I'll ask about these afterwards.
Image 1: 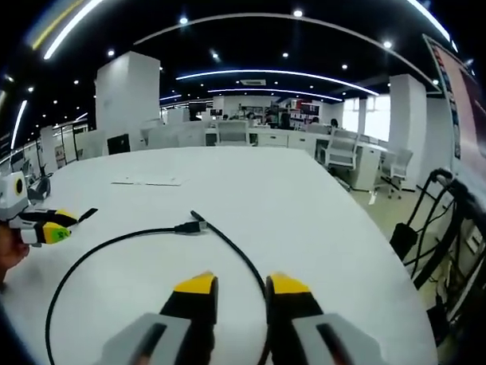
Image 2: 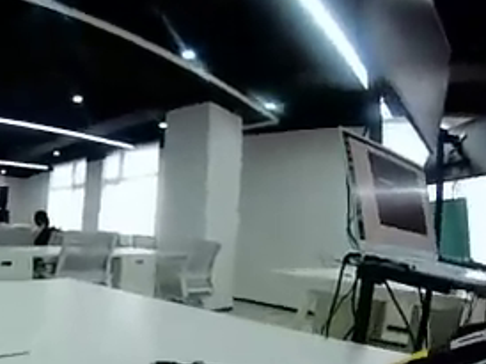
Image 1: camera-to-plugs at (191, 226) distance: 24.7 cm
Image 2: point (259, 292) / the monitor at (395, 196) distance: 487.5 cm
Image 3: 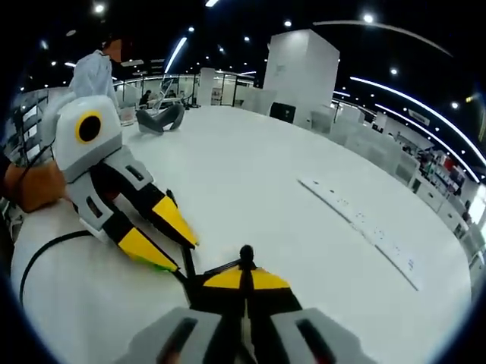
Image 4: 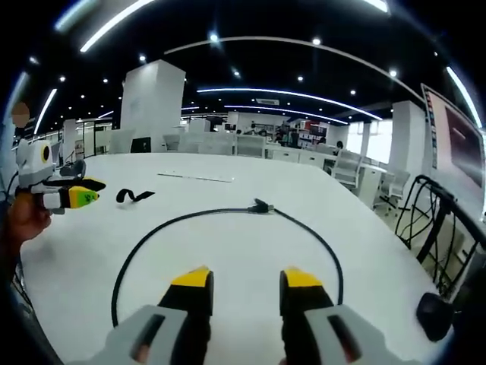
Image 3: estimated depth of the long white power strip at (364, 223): 20.9 cm
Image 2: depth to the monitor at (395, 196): 80.0 cm
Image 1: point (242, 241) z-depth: 23.6 cm
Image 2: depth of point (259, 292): 540.7 cm
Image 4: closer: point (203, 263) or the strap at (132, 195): Point (203, 263)
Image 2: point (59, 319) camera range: 58.4 cm
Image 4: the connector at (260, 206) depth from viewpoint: 33.2 cm
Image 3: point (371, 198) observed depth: 29.0 cm
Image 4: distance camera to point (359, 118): 495.6 cm
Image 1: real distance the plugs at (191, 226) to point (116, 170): 67.4 cm
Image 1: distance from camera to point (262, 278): 17.3 cm
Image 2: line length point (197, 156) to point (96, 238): 226.8 cm
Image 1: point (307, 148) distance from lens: 224.3 cm
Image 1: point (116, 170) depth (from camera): 63.9 cm
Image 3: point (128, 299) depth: 8.4 cm
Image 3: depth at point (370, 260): 14.8 cm
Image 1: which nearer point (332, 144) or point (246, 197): Point (246, 197)
